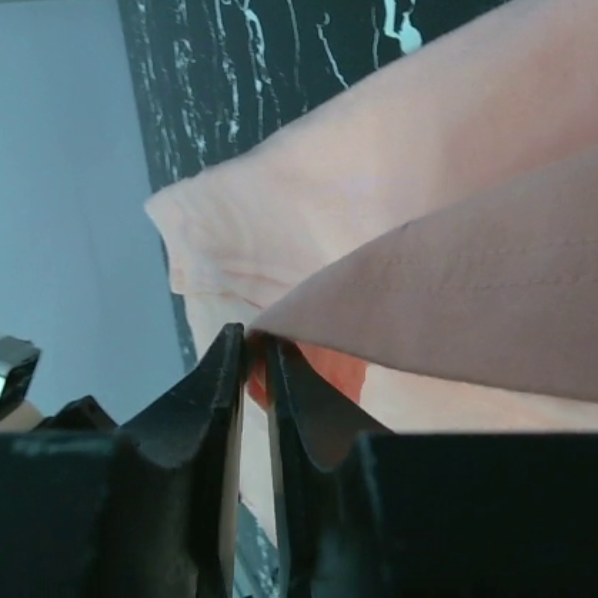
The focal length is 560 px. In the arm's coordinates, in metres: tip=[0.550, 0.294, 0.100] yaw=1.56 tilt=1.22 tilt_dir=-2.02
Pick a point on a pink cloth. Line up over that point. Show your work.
Pink cloth: at (597, 56)
Spot straight below the gripper: (492, 278)
Gap right in the image ≈ 0.019 m
Gap up in the image ≈ 0.068 m
Image right, in the arm's axes = (cos(yaw), sin(yaw)) = (cos(1.56), sin(1.56)) = (0.011, 1.000)
Image up, in the arm's axes = (-sin(yaw), cos(yaw)) = (-1.000, 0.011)
Move = gap right × image right + gap up × image up = 0.019 × (0.011, 1.000) + 0.068 × (-1.000, 0.011) = (-0.068, 0.020) m
New position = tip + move = (0.550, 0.294) + (-0.068, 0.020) = (0.482, 0.314) m
Length of the move = √((-0.068)² + 0.020²) = 0.071 m
Lined up already (within 0.02 m)? 0.071 ≥ 0.02, so no
